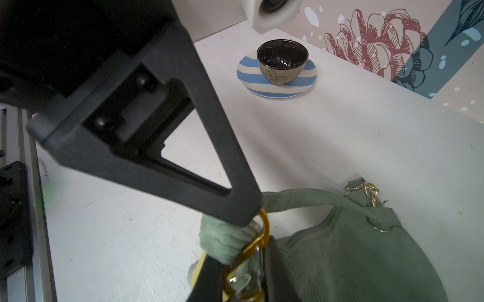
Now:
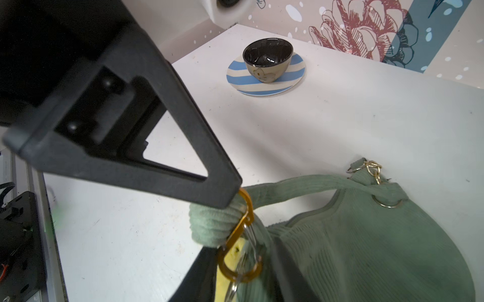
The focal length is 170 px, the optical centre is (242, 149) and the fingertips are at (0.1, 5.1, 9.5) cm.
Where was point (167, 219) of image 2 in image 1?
[163, 210]
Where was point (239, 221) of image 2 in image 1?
[252, 241]
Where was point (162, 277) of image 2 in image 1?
[153, 268]
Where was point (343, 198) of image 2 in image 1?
[339, 217]
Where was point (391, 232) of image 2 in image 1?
[382, 254]
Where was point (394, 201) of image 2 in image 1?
[387, 226]
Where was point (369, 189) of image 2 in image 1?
[364, 210]
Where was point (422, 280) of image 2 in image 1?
out of view
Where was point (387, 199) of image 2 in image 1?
[380, 223]
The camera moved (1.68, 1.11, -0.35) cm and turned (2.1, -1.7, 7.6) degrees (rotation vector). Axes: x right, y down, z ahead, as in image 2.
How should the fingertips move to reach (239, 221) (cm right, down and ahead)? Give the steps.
In image 1: (252, 241)
Lens distortion: small
With the camera's turn undone = (252, 241) rotated by (-2.1, 1.7, -7.6) degrees = (270, 247)
Disparity in x = 270 − 239 = 31 px
Pixels from centre = 270 − 242 = 28 px
Depth = (focal length × move right − pixels from centre × move ahead) ÷ disparity = (170 × 1.68 − 28 × (-0.35)) ÷ 31 = (285.6 − (-9.8)) ÷ 31 = 295.4 ÷ 31 = 9.5 cm
Right of the camera ≈ -0.2 cm
Down from the camera ≈ 3.8 cm
Offset = (right, down, depth) − fingertips = (-0.2, 3.8, 9.5) − (0.1, 5.1, 9.5) = (-0.3, -1.3, 0.0) cm
Would closing now pinch that exact spot? maybe
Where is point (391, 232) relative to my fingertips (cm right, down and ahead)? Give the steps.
In image 1: (382, 254)
Lens distortion: small
With the camera's turn undone = (382, 254) rotated by (-2.1, 1.7, -7.6) degrees = (408, 245)
Disparity in x = 408 − 391 = 17 px
Pixels from centre = 408 − 242 = 166 px
Depth = (focal length × move right − pixels from centre × move ahead) ÷ disparity = (170 × 1.68 − 166 × (-0.35)) ÷ 17 = (285.6 − (-58.1)) ÷ 17 = 343.7 ÷ 17 = 20.2 cm
Right of the camera ≈ 17.7 cm
Down from the camera ≈ 9.3 cm
Offset = (right, down, depth) − fingertips = (17.7, 9.3, 20.2) − (0.1, 5.1, 9.5) = (17.6, 4.2, 10.7) cm
Would closing now pinch that exact spot? no
